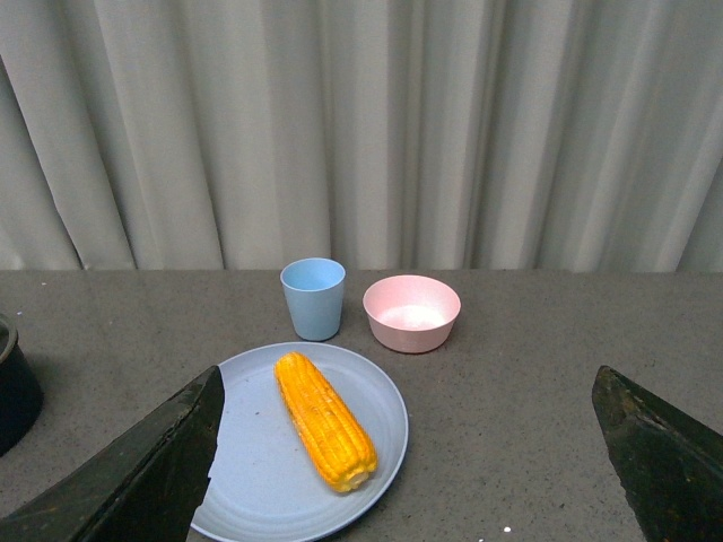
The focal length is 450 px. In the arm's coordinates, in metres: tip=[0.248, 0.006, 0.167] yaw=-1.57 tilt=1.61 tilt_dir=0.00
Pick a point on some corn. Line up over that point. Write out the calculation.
Corn: pixel (337, 443)
Going straight down, the gripper lands: below the image
Offset right in the image: about -0.035 m
Offset up in the image: about 0.185 m
Image right, in the arm's axes = (cos(yaw), sin(yaw)) = (cos(-1.57), sin(-1.57)) = (0.001, -1.000)
Image up, in the arm's axes = (-sin(yaw), cos(yaw)) = (1.000, 0.001)
Move = offset right * image right + offset up * image up = -0.035 * (0.001, -1.000) + 0.185 * (1.000, 0.001) = (0.185, 0.035) m
New position = tip + move = (0.248, 0.006) + (0.185, 0.035) = (0.433, 0.041) m
Distance to move = sqrt(0.185^2 + 0.035^2) = 0.188 m
Lined up before moving (within 0.02 m)? 0.188 >= 0.02, so no
